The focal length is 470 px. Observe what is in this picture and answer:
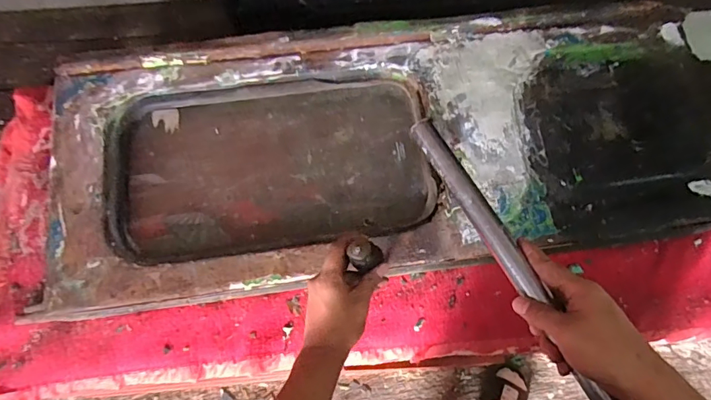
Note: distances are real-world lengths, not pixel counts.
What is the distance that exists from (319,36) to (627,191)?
0.509m

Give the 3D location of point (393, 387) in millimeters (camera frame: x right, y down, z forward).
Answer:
(107, 511, 1234)

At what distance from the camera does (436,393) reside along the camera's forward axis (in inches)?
48.38

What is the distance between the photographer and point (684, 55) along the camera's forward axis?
0.712 meters

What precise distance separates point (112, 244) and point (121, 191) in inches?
3.15

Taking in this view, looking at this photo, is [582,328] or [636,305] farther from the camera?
[636,305]

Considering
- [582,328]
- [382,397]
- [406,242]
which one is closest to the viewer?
[582,328]

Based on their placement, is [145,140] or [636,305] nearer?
[636,305]

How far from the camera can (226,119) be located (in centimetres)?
73.4

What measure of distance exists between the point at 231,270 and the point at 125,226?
0.536 feet

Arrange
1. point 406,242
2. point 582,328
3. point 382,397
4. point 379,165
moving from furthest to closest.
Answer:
point 382,397 → point 379,165 → point 406,242 → point 582,328

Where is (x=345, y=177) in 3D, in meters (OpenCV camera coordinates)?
(-0.012, -0.031, 0.693)

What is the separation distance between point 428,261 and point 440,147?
0.201 meters

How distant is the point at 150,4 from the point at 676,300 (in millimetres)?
1009

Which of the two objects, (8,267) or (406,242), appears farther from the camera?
(8,267)

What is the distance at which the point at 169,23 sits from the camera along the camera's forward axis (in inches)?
35.34

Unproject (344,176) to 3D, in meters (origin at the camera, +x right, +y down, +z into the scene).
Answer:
(-0.013, -0.033, 0.694)

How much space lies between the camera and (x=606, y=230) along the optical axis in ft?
2.027

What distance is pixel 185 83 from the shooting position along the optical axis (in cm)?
73.7

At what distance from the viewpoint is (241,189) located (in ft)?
2.288

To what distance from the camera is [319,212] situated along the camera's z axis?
0.672 m

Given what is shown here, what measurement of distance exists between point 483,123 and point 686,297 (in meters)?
0.388

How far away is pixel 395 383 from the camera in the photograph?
48.68 inches
